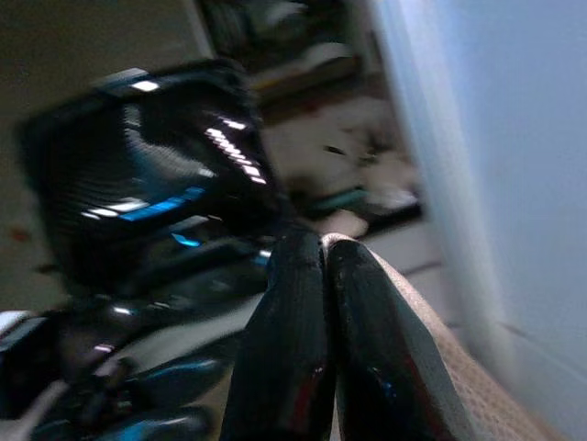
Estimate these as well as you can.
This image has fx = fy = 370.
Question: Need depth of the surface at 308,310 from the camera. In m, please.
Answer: Approx. 0.064 meters

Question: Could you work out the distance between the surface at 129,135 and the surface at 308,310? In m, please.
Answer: Approx. 0.794 meters

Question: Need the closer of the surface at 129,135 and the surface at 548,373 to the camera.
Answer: The surface at 548,373

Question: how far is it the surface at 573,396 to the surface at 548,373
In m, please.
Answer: Approx. 0.022 meters

